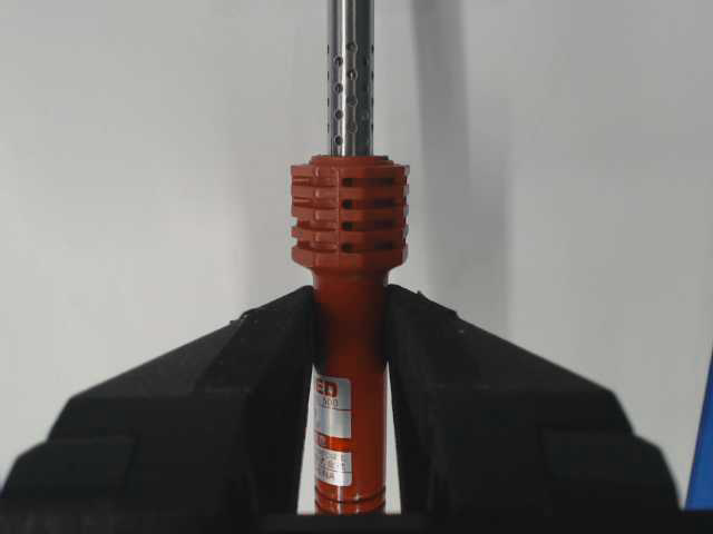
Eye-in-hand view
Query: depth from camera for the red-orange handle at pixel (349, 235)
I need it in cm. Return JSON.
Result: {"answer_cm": 14.7}
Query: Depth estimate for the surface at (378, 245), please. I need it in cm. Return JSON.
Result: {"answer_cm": 15.1}
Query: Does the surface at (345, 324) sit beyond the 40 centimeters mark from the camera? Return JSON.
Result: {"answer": false}
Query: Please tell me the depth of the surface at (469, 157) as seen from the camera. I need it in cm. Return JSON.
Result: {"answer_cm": 20.1}
